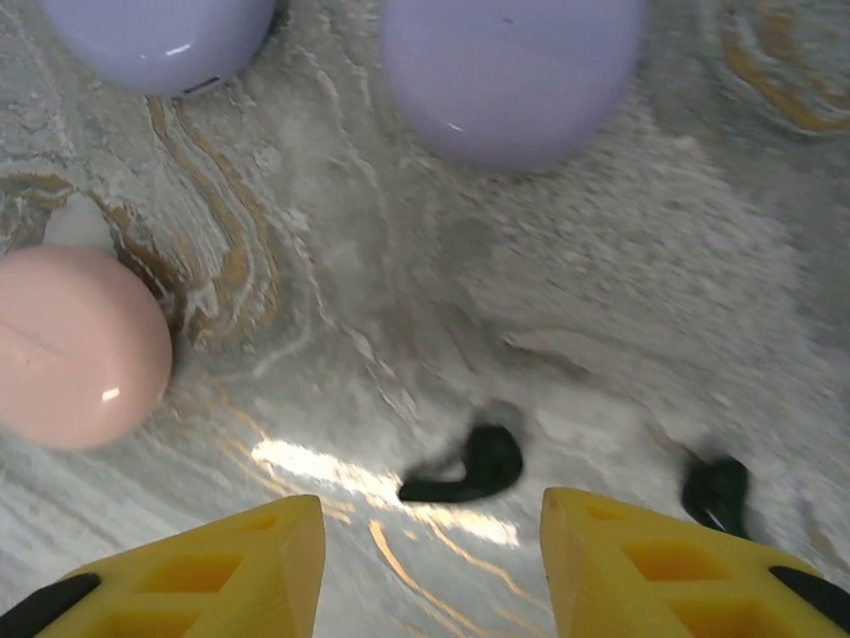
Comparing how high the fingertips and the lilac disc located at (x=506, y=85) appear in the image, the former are lower.
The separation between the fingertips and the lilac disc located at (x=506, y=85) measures 8 cm.
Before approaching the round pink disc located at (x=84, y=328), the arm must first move 8 cm to the left and 2 cm up.
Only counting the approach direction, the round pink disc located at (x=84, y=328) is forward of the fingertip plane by 3 cm.
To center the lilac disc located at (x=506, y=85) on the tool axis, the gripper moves 1 cm to the right and 7 cm up.
